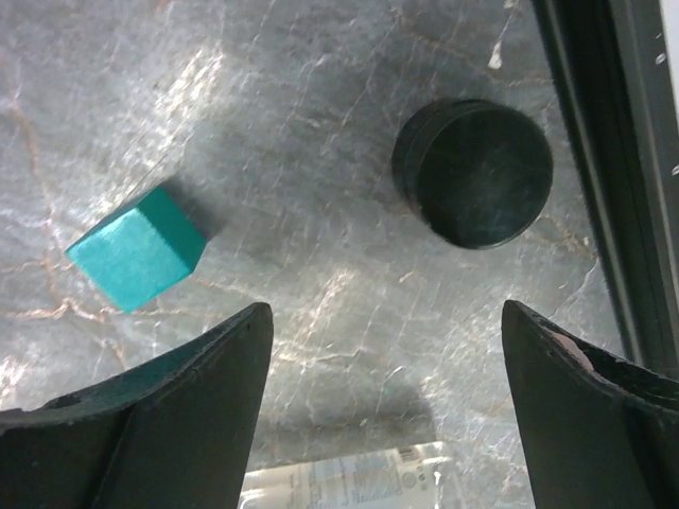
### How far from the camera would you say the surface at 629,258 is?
6.6 in from the camera.

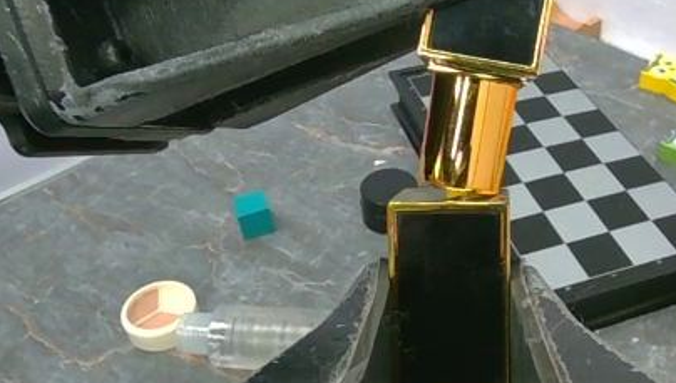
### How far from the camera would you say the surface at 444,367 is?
5.3 in from the camera.

